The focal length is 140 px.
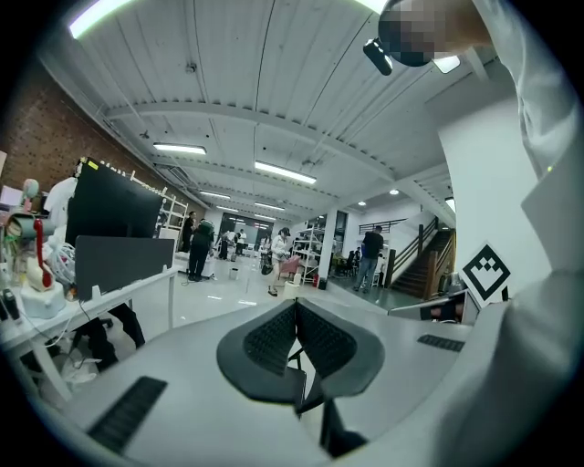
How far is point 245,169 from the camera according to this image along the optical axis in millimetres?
3424

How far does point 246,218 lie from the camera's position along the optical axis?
17.141ft

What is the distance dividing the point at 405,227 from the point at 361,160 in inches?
160.32

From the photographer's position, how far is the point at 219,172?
10.951ft

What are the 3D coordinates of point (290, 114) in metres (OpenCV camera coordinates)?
(-0.047, -1.654, 1.613)

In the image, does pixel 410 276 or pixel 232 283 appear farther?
pixel 410 276

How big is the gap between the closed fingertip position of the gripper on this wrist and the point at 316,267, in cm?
468.5

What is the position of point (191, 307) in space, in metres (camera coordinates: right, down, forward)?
(-1.459, 1.087, 1.557)

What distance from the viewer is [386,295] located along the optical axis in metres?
3.069

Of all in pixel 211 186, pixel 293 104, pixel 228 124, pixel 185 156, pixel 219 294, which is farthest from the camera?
pixel 211 186

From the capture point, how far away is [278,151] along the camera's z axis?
2.530 meters

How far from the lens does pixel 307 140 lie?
1.811 metres

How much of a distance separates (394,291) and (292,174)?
4374 millimetres

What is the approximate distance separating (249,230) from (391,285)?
5442mm

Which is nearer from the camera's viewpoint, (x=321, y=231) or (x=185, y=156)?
(x=185, y=156)

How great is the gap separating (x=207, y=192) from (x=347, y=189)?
15.587ft

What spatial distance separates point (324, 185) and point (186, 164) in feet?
12.724

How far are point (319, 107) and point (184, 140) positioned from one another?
2.875 m

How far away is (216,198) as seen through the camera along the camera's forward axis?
4.786m

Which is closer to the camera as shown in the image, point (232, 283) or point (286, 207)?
point (232, 283)

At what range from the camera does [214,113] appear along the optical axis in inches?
55.84

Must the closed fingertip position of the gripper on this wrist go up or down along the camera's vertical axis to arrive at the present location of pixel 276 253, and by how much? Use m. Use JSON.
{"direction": "down", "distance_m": 0.433}

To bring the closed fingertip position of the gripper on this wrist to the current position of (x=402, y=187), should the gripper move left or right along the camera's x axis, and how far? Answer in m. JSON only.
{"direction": "right", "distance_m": 2.236}

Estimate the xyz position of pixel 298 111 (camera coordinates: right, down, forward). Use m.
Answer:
(0.066, -1.637, 1.544)

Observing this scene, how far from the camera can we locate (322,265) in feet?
14.380

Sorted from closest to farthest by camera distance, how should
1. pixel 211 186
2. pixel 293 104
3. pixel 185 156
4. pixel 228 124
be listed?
pixel 293 104 → pixel 228 124 → pixel 185 156 → pixel 211 186

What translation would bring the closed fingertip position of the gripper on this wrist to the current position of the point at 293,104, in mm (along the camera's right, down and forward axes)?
(-16, -1720, 1327)
